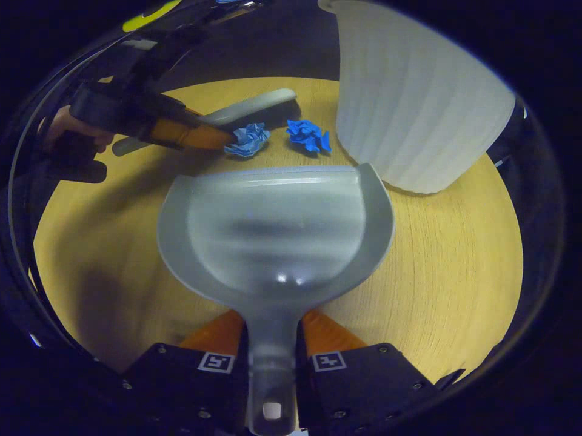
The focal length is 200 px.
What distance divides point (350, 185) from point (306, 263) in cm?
9.6

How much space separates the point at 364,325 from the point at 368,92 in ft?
0.717

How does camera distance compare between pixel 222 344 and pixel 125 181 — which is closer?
pixel 222 344

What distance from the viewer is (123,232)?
0.174m

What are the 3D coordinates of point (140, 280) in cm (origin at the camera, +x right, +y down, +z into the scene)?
(-15.7, 7.5, 14.9)

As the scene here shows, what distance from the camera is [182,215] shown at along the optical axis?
0.168 meters

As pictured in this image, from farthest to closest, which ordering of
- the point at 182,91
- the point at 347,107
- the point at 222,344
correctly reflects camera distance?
the point at 182,91 > the point at 347,107 > the point at 222,344

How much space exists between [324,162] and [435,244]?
163mm

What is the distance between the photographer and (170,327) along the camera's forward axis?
0.420 feet

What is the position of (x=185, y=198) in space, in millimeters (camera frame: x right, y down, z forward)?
(-107, -23, 176)

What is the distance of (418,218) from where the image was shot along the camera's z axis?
0.579ft

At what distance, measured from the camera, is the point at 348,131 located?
18.2cm

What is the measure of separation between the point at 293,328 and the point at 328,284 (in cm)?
5.0

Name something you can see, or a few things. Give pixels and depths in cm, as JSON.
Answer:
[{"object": "grey dustpan", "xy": [275, 227], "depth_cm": 16.9}]

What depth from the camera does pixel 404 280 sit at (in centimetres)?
14.7

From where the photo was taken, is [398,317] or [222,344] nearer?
[222,344]

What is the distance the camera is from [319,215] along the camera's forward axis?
17.2 centimetres

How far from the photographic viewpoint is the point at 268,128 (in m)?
0.248
